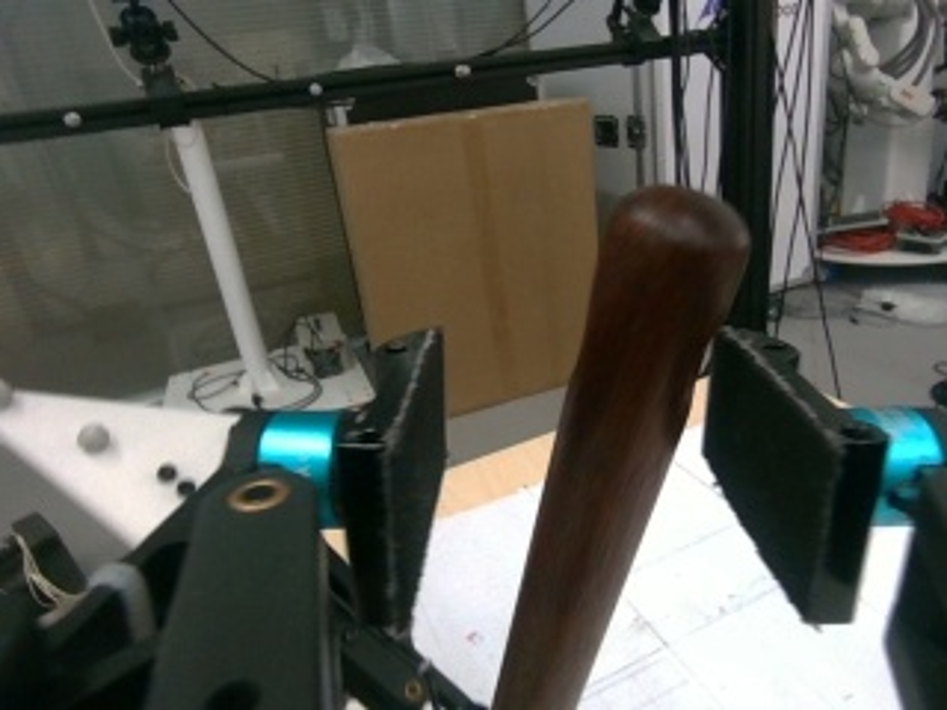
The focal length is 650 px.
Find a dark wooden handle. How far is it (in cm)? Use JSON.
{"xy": [676, 241], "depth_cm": 8.5}
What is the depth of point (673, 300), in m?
0.09
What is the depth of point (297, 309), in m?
2.59
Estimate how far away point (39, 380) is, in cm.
231.2
